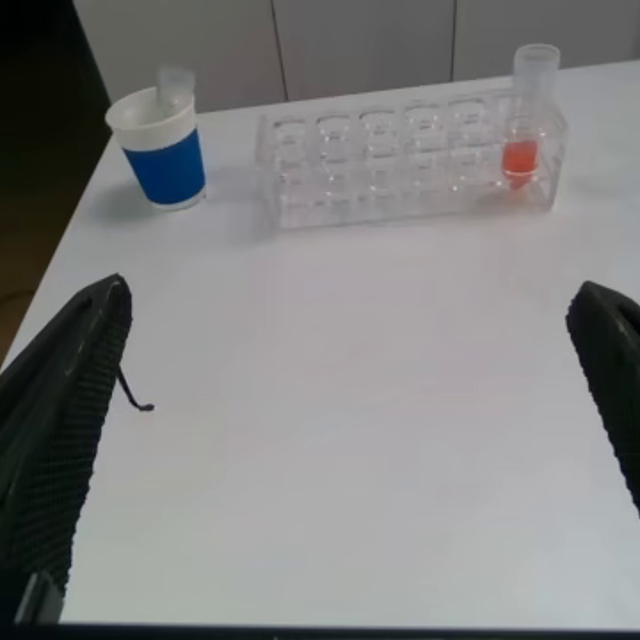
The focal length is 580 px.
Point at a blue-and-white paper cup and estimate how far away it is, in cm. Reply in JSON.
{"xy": [157, 139], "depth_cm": 48.5}
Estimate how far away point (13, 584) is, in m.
0.06
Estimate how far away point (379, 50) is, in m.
1.31
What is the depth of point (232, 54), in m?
1.29
